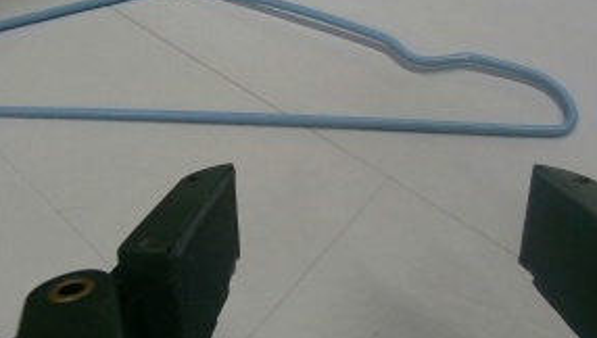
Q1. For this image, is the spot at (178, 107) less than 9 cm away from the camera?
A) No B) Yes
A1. A) No

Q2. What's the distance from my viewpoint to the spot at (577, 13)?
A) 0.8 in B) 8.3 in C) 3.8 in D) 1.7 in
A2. B) 8.3 in

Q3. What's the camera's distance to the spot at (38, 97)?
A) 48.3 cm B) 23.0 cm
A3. B) 23.0 cm

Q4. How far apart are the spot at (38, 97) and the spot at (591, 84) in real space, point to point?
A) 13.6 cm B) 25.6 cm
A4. B) 25.6 cm

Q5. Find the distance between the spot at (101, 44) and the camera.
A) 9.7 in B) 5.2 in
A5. A) 9.7 in

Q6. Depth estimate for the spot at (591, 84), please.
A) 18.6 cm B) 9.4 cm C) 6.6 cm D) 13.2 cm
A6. A) 18.6 cm

